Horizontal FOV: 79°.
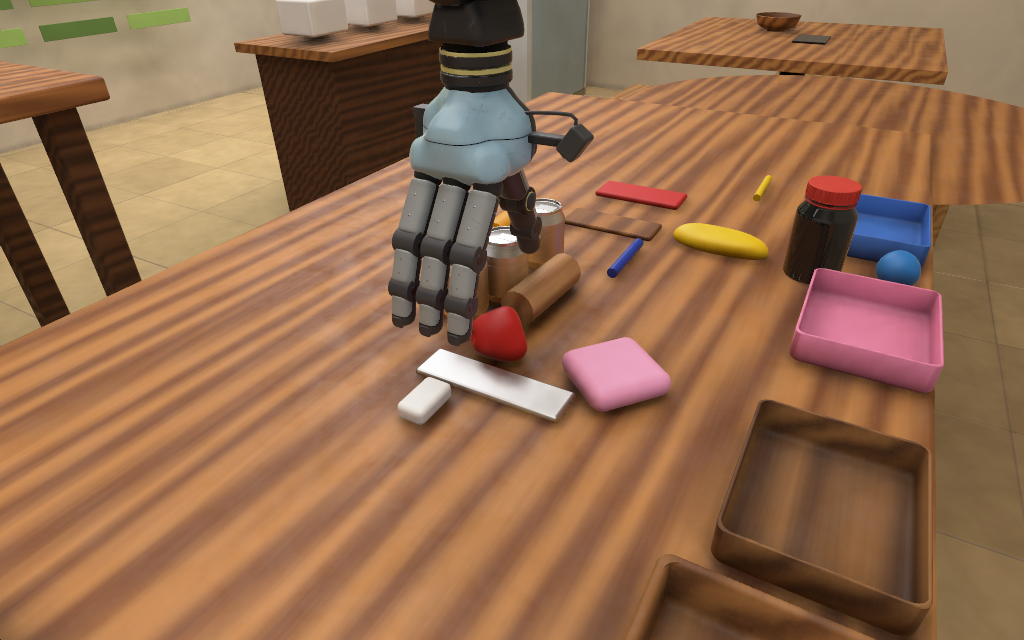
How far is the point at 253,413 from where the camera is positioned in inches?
23.07

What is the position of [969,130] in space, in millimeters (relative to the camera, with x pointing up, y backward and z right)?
(423, -1392, 1021)

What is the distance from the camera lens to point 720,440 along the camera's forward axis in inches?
21.55

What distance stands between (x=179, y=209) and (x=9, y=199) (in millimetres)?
1289

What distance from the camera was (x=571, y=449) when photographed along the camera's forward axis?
21.28 inches

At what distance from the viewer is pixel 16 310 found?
2.188 metres

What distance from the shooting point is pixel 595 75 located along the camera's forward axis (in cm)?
495.6

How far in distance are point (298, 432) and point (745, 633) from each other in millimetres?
392

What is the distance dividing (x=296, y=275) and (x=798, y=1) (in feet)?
14.392

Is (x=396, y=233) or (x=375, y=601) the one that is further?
(x=396, y=233)

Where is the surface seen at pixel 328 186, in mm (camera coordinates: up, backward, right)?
(574, -2681, -789)

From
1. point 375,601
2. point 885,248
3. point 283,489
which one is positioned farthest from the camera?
point 885,248

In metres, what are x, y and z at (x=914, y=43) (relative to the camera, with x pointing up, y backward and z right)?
(1.041, -2.346, 1.515)

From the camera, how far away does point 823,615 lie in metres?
0.409

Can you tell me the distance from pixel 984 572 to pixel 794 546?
3.822ft

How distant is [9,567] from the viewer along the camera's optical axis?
448mm

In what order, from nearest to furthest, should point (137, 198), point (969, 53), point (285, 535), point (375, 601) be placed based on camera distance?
1. point (375, 601)
2. point (285, 535)
3. point (137, 198)
4. point (969, 53)

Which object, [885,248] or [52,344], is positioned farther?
[885,248]

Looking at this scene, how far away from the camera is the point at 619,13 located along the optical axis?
4644 millimetres

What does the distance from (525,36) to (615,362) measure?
366.3 cm

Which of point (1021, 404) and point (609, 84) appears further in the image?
point (609, 84)

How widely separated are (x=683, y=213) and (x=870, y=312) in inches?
13.10

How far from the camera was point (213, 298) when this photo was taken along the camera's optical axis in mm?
768
